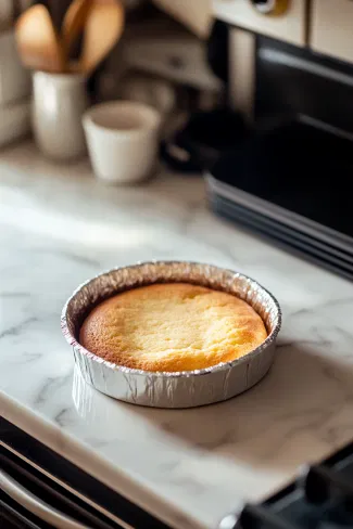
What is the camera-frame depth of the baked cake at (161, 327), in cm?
121.0
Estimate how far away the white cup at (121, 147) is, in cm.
153.6
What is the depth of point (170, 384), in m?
1.17
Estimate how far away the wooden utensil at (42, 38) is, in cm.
154.4
